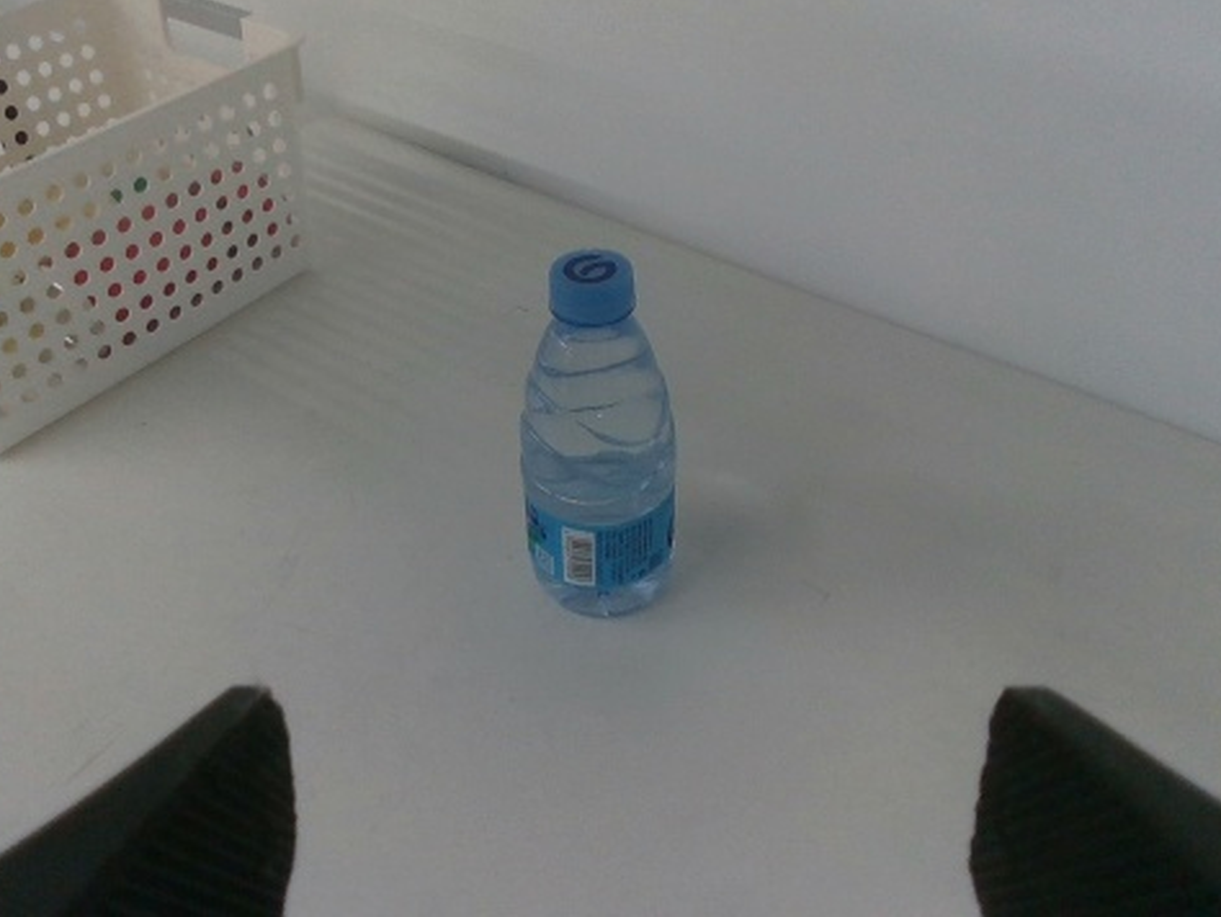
Width across the bottle, please. Use centimetres.
6.1 cm
What's the camera's distance to the bottle, in centimetres?
44.3 cm
